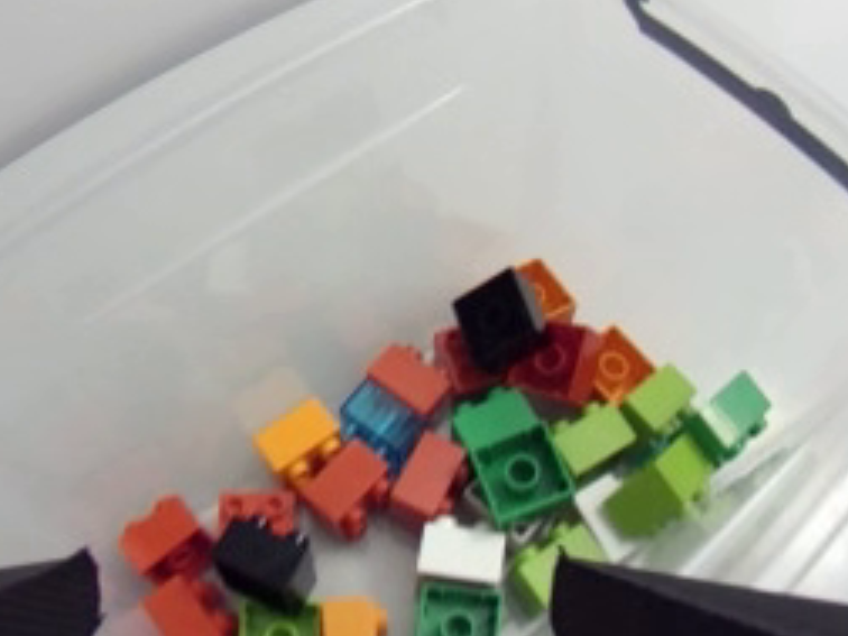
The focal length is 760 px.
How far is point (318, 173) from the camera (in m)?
0.24
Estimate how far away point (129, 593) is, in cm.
28.2
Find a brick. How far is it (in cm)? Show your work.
Pixel: (455, 469)
Opposite edges: (409, 521), (454, 442)
Apparent size = √((454 - 409)² + (521 - 442)²) = 91 px
Physical size ≈ 3.6 cm
Depth = focal length · physical size / apparent size = 760 · 3.6 / 91 = 30.1 cm
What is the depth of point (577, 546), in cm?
27.5
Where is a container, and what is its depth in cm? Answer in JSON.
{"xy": [122, 270], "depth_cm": 21.7}
